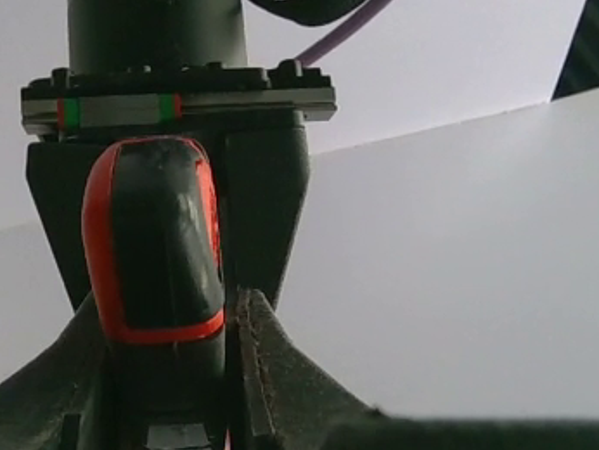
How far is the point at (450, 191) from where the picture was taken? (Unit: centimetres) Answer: It's about 94 cm away.
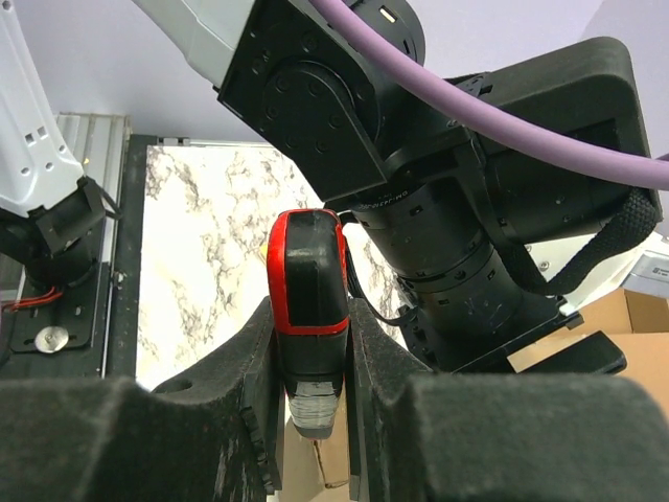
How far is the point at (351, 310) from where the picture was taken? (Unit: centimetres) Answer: It's about 13 cm away.
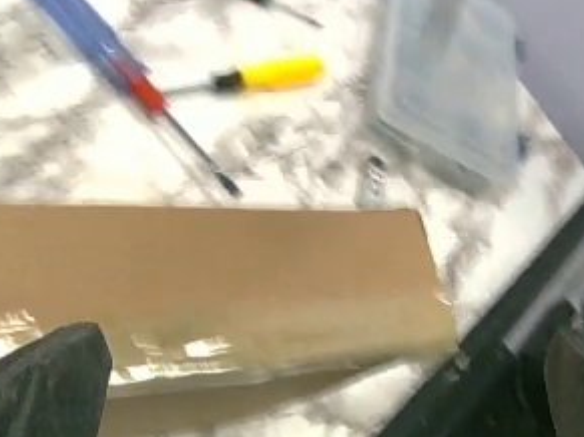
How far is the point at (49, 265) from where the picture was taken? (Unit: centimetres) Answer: It's about 24 cm away.
